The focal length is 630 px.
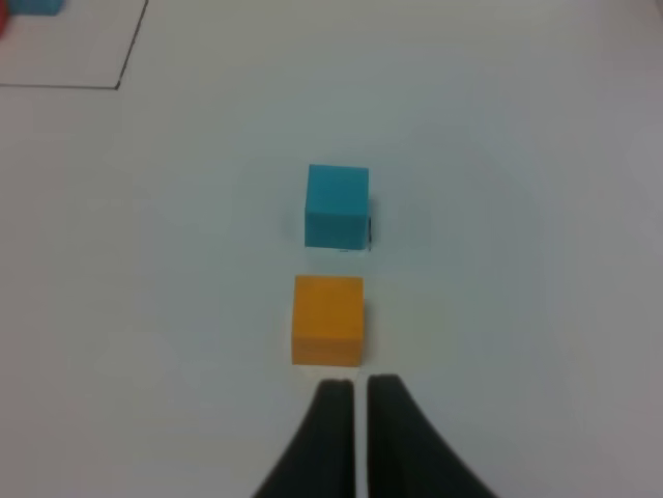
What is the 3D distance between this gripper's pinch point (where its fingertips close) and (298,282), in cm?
25.2

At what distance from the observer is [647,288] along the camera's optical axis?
42.2 cm

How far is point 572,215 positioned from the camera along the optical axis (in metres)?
0.456

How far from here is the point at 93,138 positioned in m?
0.481

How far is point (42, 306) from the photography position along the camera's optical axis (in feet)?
1.296

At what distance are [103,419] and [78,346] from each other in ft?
0.168

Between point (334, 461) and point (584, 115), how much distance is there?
49.7 centimetres

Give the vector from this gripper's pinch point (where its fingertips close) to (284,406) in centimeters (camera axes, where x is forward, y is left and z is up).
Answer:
(24.5, 3.1, -6.0)

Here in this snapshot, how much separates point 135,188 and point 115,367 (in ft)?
0.458

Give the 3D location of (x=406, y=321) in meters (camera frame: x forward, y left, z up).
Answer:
(0.401, -0.046, -0.045)

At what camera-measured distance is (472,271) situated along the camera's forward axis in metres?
0.425

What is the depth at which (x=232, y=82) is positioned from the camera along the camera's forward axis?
0.525 metres

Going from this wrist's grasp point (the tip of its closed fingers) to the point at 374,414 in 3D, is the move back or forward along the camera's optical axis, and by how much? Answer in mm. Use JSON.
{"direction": "back", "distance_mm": 19}

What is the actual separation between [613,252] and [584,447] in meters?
0.145

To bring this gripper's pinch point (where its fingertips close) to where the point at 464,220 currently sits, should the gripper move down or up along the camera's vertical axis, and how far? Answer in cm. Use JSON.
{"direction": "up", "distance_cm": 5.1}

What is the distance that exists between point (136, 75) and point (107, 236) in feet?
0.544

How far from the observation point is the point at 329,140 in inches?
19.34

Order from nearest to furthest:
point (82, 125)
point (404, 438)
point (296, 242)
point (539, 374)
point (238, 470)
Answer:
point (404, 438), point (238, 470), point (539, 374), point (296, 242), point (82, 125)

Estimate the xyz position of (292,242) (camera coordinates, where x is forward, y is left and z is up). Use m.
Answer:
(0.434, 0.028, 0.006)

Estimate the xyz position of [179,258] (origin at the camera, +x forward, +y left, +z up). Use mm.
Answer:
(421, 102, -5)

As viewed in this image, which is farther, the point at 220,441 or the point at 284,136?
the point at 284,136

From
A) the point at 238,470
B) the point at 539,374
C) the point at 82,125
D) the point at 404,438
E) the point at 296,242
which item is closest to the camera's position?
the point at 404,438

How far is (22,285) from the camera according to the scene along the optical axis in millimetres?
403

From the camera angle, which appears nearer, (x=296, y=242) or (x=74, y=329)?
(x=74, y=329)

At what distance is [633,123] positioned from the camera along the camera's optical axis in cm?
51.4

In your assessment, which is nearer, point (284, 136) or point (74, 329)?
point (74, 329)

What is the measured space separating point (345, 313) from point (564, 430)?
141 mm
